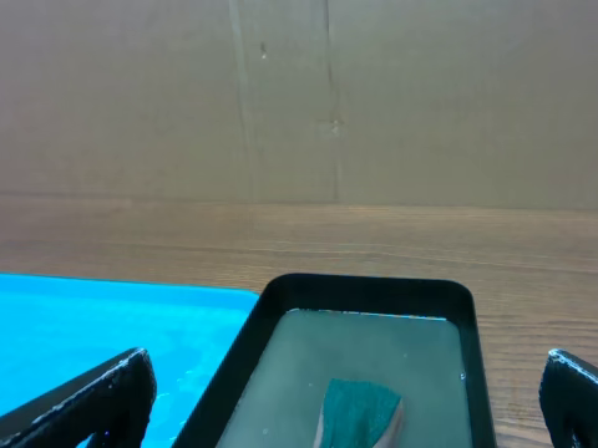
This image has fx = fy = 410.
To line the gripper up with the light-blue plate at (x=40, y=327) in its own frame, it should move 310 millimetres left and 194 millimetres down.
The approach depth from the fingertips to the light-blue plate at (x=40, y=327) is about 249 millimetres.
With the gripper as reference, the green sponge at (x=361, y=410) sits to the right.
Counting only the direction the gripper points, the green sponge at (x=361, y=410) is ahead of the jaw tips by 118 millimetres.
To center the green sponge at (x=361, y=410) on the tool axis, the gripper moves 10 millimetres right and 152 millimetres down.
